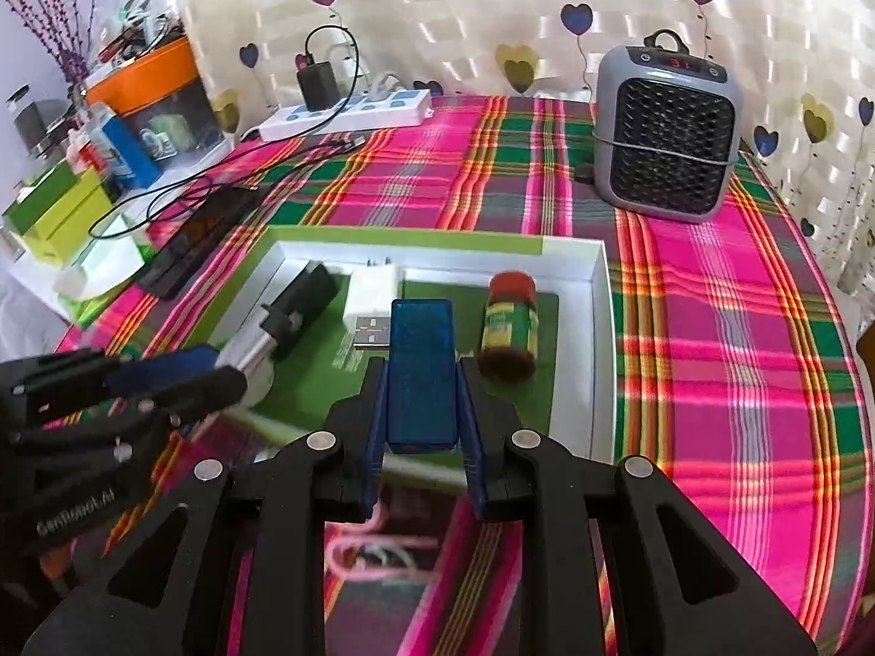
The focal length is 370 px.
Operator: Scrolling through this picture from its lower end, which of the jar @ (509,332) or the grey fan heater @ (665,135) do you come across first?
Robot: The jar.
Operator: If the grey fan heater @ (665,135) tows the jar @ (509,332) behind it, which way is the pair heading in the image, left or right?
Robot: Right.
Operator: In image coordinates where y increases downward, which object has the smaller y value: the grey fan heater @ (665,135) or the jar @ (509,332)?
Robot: The grey fan heater.
